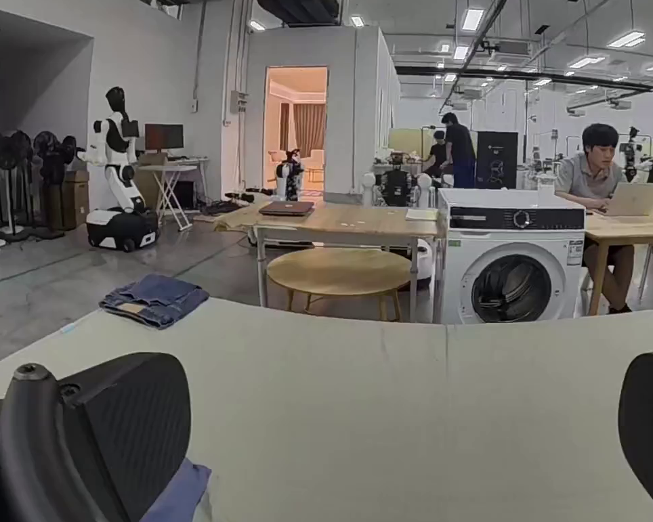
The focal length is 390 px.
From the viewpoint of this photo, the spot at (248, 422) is 0.69 m away.
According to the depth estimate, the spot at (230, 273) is 3.23 m from the camera.
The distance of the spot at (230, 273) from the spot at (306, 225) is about 1.78 m.
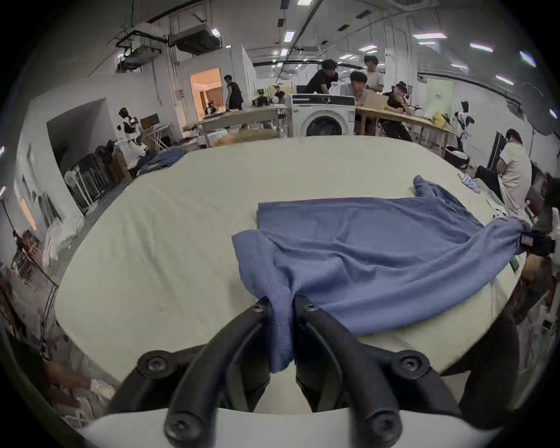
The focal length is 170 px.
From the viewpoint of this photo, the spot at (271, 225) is 0.30 m away.
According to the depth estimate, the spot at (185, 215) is 0.40 m from the camera.
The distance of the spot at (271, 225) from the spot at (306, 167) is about 0.35 m.
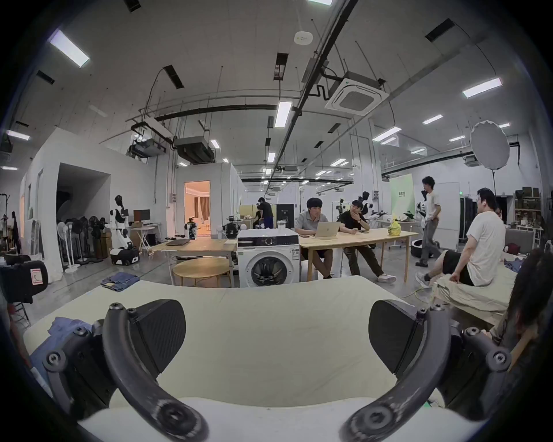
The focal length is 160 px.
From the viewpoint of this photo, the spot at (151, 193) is 4.93 m away.
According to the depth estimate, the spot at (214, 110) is 3.21 m from the camera.
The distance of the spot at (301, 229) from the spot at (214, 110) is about 3.50 m.
